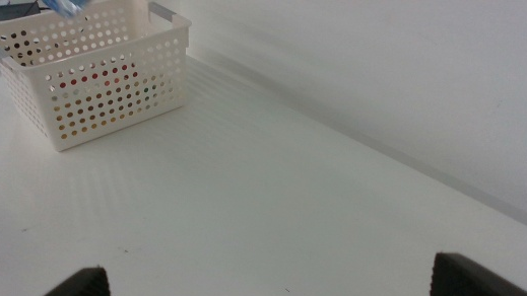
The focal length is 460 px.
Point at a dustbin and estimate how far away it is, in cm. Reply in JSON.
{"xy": [123, 56], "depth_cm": 65.9}
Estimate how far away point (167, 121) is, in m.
0.723
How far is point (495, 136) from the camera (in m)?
0.627
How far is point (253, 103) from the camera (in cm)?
77.5
